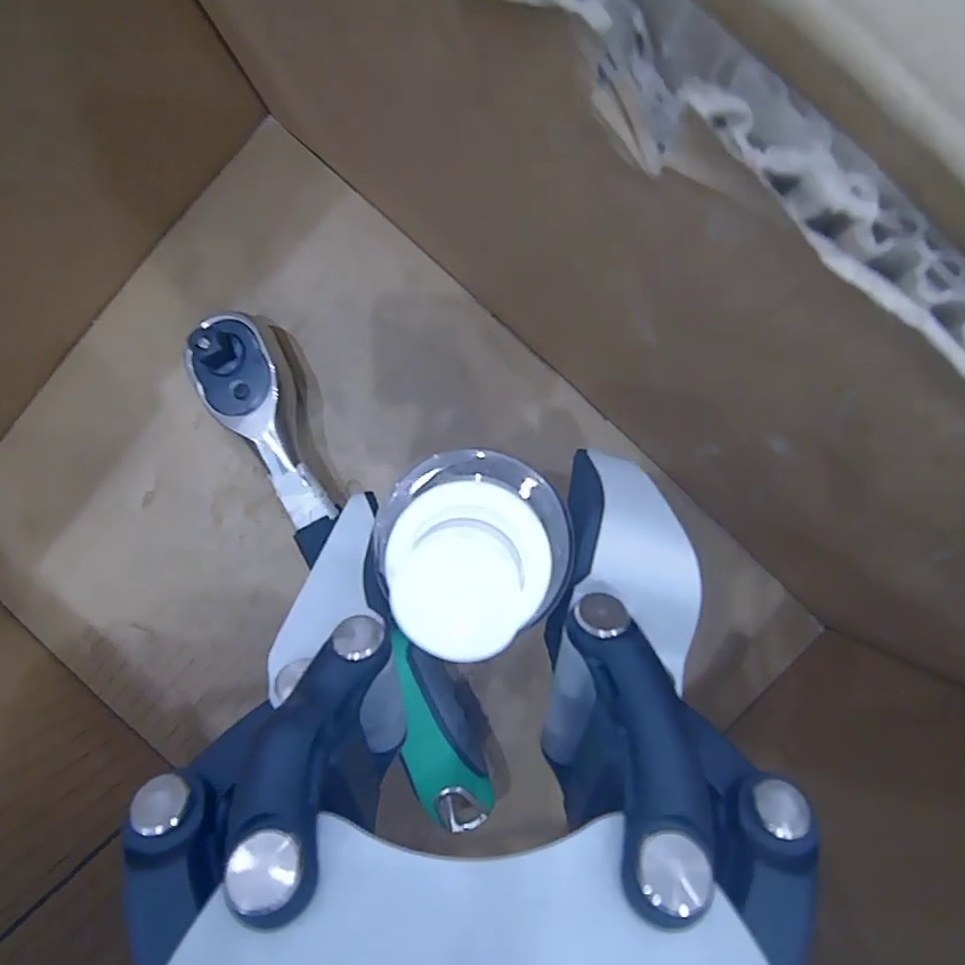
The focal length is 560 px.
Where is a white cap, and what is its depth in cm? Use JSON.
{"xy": [469, 553], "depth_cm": 8.6}
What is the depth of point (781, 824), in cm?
6.6
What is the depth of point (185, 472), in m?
0.214
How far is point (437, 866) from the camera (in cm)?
6.0
